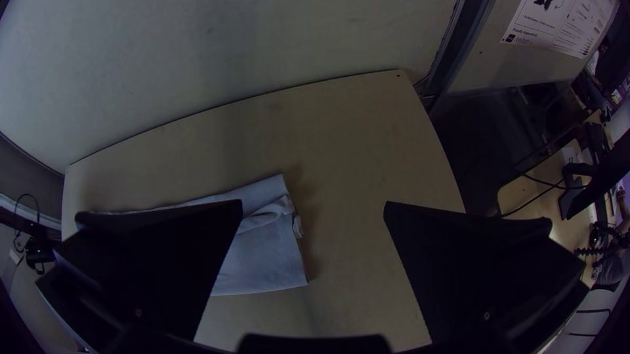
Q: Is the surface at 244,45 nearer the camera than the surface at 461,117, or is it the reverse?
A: The surface at 244,45
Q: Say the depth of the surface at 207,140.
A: 443 mm
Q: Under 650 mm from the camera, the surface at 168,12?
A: Yep
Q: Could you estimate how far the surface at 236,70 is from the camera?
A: 423 mm
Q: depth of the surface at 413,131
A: 420 mm
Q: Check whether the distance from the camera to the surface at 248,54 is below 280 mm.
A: Nope
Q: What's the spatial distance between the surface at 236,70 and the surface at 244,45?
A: 66 mm
